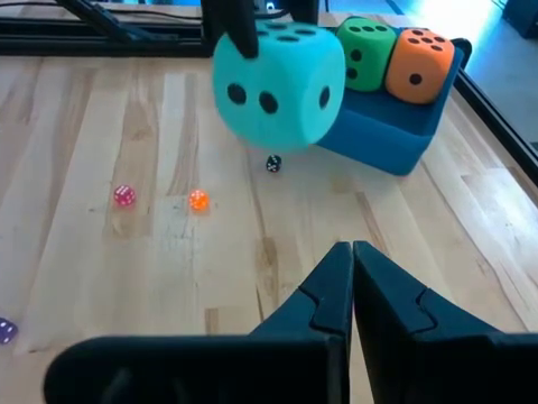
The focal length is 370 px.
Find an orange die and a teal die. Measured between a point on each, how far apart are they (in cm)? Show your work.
Orange die: at (421, 56), depth ≈ 48.6 cm
Teal die: at (277, 89), depth ≈ 25.2 cm
Gap across the image ≈ 19.9 cm
Depth gap = 48.6 - 25.2 = 23.4 cm
Straight-line distance = √(gap across the image² + depth gap²) = √(19.9² + 23.4²) = 30.7 cm
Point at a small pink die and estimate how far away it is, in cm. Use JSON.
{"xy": [126, 195], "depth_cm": 35.4}
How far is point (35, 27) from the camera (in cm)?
51.4
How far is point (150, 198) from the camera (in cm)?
36.5
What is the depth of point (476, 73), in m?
2.601
